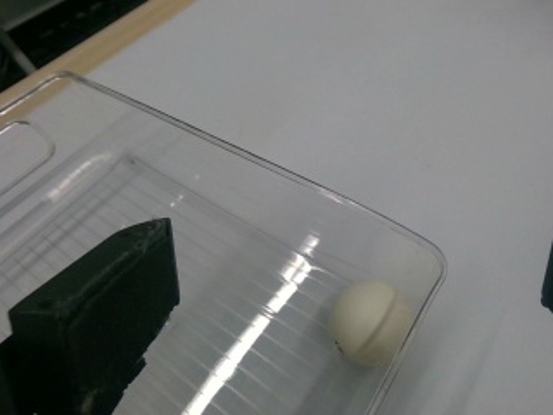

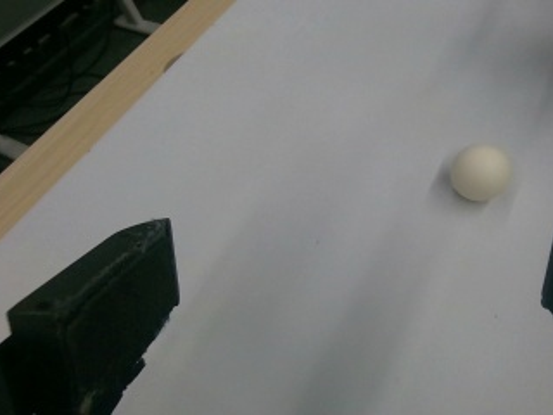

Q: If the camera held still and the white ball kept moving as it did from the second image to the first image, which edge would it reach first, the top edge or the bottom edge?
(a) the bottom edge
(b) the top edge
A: (a) the bottom edge
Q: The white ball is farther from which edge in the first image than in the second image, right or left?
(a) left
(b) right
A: (b) right
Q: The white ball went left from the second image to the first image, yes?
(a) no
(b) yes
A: (b) yes
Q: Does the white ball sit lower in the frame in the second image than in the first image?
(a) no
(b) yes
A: (a) no
